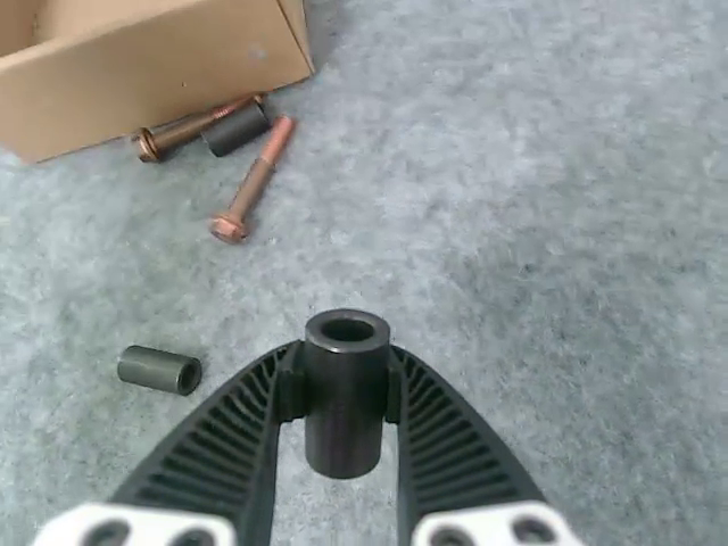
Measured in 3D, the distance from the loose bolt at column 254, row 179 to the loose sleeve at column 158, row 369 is 10.4cm.
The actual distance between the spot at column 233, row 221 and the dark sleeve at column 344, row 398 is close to 15.8cm.
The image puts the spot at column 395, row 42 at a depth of 28.8cm.
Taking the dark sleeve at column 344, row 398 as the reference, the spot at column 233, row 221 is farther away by 13.5cm.
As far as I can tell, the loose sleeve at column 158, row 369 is 23.6cm from the camera.
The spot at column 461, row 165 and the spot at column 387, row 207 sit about 4.2cm from each other.
